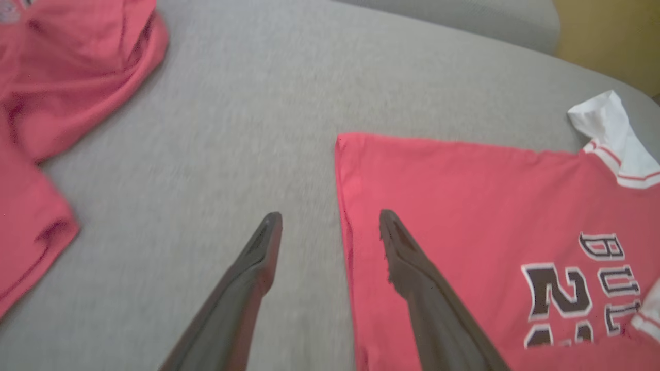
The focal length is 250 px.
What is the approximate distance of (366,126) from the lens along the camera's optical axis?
0.219 m

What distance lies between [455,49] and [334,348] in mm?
347

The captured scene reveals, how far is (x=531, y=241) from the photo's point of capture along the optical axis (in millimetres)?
210

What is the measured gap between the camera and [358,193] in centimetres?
19.2

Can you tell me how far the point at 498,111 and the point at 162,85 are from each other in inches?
12.73

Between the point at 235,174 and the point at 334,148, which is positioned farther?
the point at 334,148

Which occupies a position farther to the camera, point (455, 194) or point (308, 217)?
point (455, 194)

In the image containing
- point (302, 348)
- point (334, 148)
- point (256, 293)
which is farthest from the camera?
point (334, 148)

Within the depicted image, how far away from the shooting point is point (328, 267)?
17.2cm

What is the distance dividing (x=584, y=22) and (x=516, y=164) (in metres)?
0.636

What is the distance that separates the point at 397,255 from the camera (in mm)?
81

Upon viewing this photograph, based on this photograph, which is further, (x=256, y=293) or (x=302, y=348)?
(x=302, y=348)

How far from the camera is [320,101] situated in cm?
21.9

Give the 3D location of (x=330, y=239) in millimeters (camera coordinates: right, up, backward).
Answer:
(1, -30, -178)

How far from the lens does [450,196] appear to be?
0.209 m

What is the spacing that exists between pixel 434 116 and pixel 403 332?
19.1 cm

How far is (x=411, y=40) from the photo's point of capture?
11.39 inches

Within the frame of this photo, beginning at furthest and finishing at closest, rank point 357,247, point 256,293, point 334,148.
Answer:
point 334,148 > point 357,247 > point 256,293

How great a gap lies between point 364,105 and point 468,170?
109mm

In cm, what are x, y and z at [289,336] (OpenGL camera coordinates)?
(-2.5, -8.7, -15.5)

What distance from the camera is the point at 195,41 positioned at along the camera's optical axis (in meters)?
0.219

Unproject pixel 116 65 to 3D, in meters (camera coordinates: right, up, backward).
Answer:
(-0.151, 0.094, -0.171)

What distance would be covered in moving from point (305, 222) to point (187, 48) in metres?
0.185
